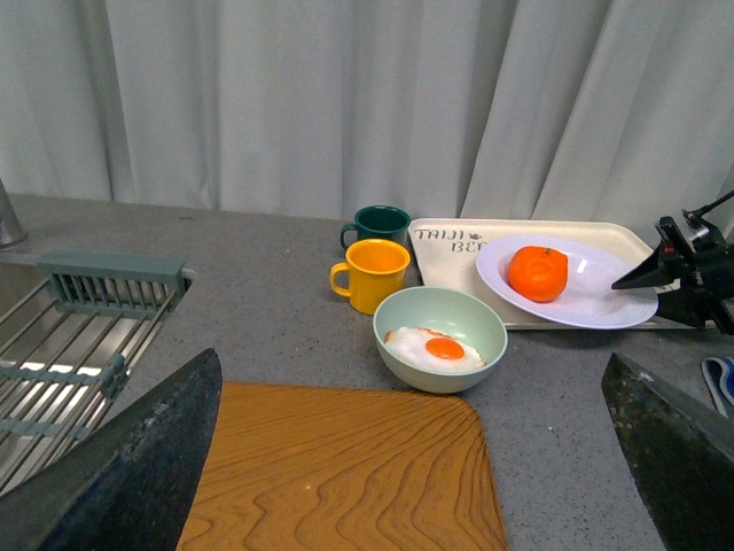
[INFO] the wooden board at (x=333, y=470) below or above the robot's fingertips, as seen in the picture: Below
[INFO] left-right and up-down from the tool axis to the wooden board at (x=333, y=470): Left 3.7 cm, down 24.9 cm
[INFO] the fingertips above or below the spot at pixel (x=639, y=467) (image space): Above
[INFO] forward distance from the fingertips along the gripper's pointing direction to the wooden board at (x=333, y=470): 16.5 cm
